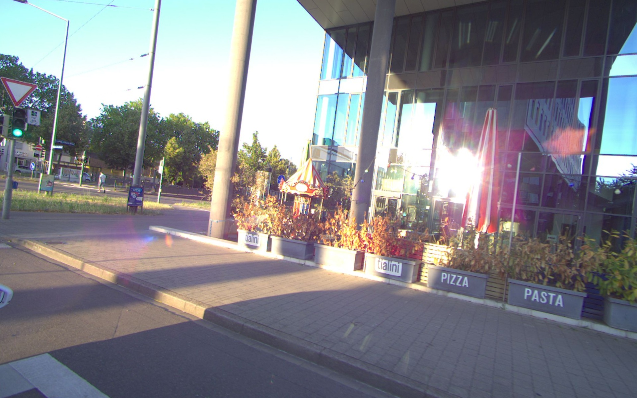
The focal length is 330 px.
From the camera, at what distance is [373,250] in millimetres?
7244

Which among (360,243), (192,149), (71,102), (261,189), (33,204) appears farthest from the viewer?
(192,149)

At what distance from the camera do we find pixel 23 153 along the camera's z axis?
7145 cm

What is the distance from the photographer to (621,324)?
4.71m

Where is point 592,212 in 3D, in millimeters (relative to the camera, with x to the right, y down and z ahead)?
(12092, 201, 14526)

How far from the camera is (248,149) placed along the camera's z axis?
29.3 metres

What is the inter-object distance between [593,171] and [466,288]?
987 centimetres

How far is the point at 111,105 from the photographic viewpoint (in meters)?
65.7

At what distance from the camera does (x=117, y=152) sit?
5553 centimetres

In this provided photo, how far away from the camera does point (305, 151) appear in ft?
45.6

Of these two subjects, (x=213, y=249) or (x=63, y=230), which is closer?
(x=213, y=249)

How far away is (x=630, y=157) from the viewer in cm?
1130

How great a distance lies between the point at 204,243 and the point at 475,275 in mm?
6782

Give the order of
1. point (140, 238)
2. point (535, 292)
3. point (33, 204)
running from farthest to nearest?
point (33, 204)
point (140, 238)
point (535, 292)

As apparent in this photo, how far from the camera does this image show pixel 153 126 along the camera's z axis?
69695mm

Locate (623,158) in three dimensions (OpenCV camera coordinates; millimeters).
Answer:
(10571, -1647, 11415)

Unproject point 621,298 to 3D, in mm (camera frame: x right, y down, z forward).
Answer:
(4583, 1321, 4969)

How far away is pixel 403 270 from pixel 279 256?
9.90 feet

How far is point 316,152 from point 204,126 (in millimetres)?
64545

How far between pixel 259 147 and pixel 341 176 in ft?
63.2

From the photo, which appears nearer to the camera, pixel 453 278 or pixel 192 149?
pixel 453 278

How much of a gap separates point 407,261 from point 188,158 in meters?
65.3

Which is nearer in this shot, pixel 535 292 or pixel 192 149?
pixel 535 292
